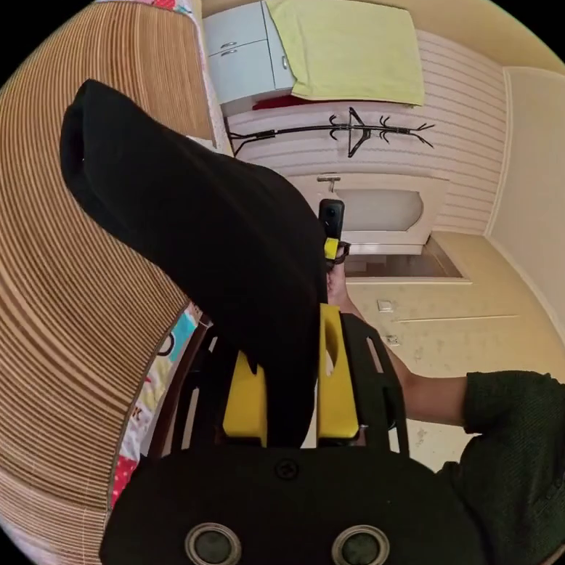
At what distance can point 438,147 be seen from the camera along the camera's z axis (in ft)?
3.757

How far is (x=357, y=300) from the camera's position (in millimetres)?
1319

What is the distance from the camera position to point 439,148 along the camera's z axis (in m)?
1.146

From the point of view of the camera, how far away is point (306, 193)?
1571mm
